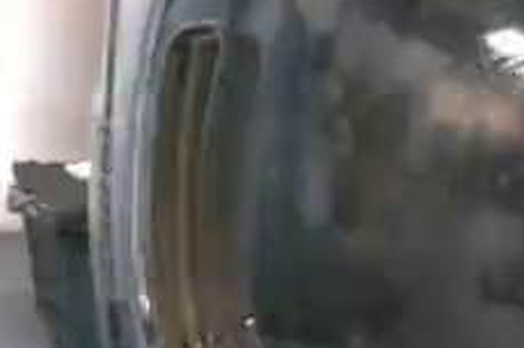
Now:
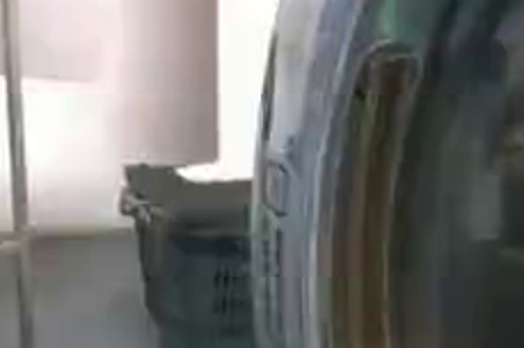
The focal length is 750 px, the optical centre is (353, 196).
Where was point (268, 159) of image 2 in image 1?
[100, 130]
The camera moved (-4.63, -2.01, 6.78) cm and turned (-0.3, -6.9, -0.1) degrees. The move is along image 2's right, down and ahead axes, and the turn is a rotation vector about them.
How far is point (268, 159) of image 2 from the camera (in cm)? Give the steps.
Same point in image 1: (100, 130)
Lens distortion: small
Corrected for the turn = (100, 130) rotated by (0.3, 6.9, 0.1) degrees = (197, 128)
Disparity in x = 197 − 268 = -71 px
Pixels from centre = 197 − 353 = -156 px
Depth = (focal length × move right − pixels from centre × move ahead) / disparity = (750 × (-4.63) − (-156) × 6.78) / (-71) = (-3472.5 − (-1057.68)) / (-71) = -2414.82 / (-71) = 34.0 cm
